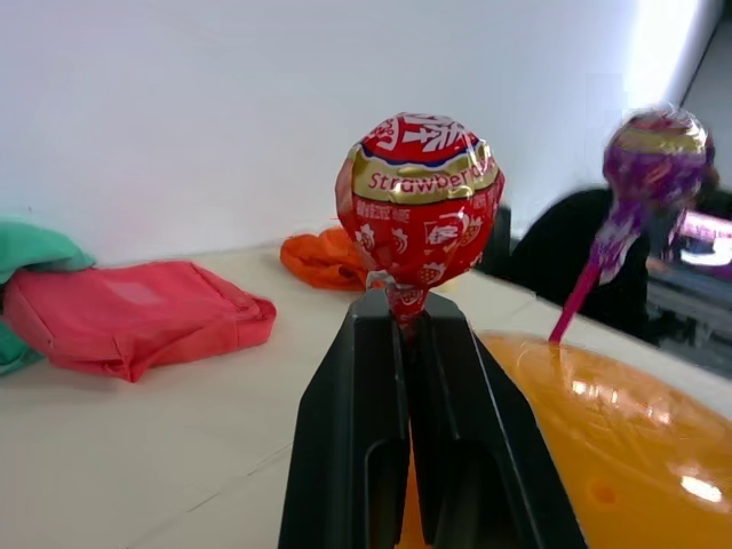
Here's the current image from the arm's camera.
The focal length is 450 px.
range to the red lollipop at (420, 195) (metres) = 0.068
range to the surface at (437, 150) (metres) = 0.071
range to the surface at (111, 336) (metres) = 0.388
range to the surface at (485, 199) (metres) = 0.071
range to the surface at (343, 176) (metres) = 0.076
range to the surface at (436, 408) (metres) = 0.062
